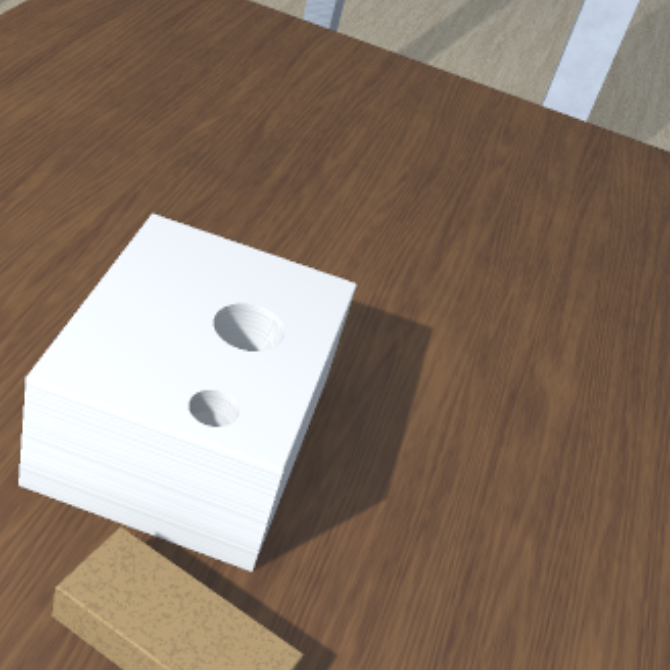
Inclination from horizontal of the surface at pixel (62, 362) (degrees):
0 degrees
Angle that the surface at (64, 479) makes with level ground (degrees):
90 degrees
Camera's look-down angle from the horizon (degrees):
39 degrees
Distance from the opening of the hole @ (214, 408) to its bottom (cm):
1.6 cm
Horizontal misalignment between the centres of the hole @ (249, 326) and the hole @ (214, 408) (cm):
6.7 cm
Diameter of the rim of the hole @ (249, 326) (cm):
4.0 cm
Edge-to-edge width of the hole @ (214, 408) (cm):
2.5 cm
